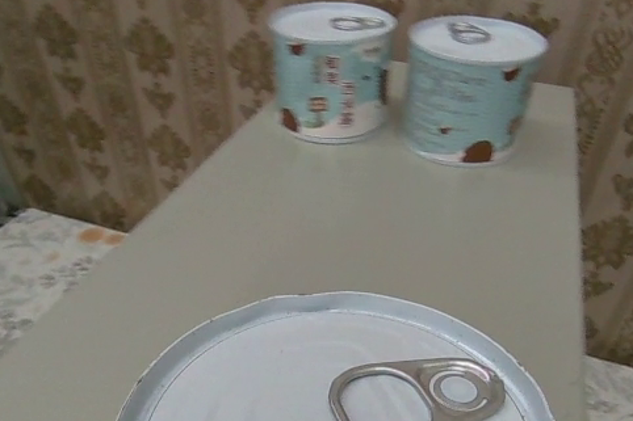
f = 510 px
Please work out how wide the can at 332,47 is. 67 millimetres
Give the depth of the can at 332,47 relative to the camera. 281 millimetres
